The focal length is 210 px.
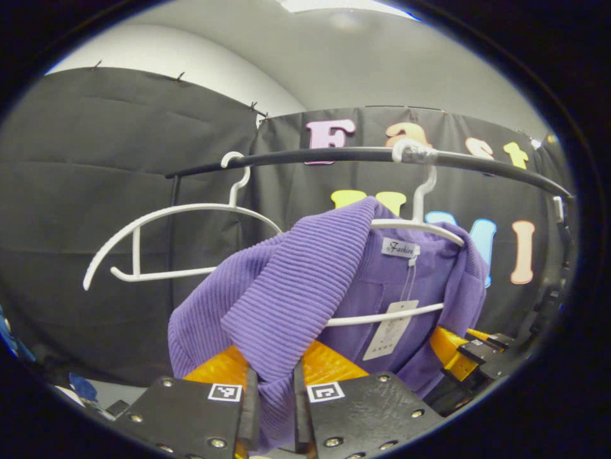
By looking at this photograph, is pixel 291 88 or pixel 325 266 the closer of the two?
pixel 325 266

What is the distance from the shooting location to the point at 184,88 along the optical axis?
753mm

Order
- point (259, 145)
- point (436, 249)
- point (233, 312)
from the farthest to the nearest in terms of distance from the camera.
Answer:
1. point (259, 145)
2. point (436, 249)
3. point (233, 312)

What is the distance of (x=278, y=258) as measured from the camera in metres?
0.12

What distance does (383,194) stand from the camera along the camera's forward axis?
86.5 cm

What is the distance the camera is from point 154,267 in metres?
0.70

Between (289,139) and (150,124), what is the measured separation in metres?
0.78

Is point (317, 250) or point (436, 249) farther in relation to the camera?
point (436, 249)

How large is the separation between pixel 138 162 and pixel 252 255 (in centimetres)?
91.4

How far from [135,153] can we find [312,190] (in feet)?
2.88

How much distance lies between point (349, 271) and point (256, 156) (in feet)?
0.72

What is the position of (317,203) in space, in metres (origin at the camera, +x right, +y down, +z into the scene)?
(0.059, -0.145, 0.980)

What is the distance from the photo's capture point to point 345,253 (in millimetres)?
120

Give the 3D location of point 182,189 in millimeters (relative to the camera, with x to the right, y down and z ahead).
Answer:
(-572, -224, 815)

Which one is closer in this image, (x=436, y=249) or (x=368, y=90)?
(x=436, y=249)

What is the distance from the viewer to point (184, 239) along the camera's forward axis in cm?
83.3

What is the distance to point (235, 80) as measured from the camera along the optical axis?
137.4cm

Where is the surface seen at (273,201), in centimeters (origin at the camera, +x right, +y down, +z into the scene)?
(-16.2, -16.5, 102.2)

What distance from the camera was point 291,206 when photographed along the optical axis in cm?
101.1

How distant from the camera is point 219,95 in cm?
96.5

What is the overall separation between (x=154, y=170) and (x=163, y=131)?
0.25 metres

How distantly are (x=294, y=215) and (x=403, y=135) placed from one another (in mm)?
747

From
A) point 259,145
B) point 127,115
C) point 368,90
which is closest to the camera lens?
point 127,115
